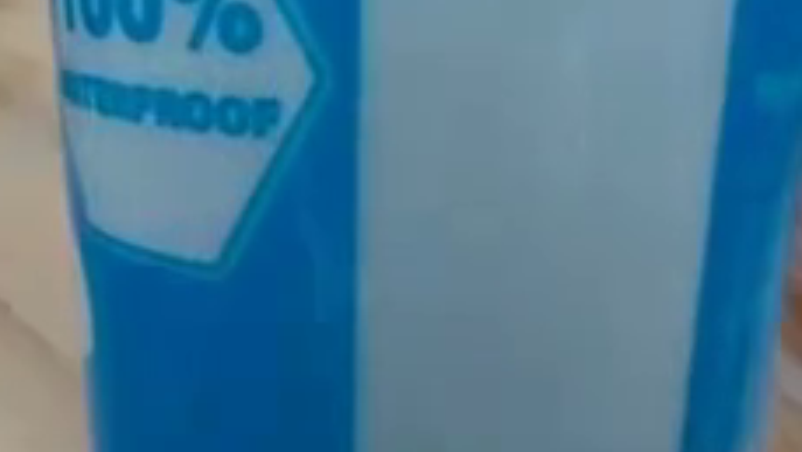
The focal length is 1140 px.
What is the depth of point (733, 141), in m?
0.063
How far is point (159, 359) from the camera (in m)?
0.069
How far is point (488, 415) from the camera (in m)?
0.065
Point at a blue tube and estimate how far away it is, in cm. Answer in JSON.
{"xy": [436, 306], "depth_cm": 6.2}
